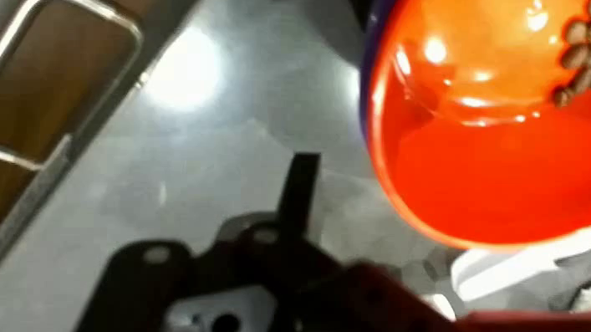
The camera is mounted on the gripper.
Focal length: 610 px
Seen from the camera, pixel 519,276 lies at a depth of 0.263 metres.
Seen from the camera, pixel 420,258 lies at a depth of 0.280 metres.
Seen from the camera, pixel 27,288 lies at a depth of 0.245 metres.
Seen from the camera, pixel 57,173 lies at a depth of 0.219 metres.
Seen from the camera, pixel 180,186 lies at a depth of 0.225 metres.
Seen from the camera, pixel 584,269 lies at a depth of 0.313 metres.
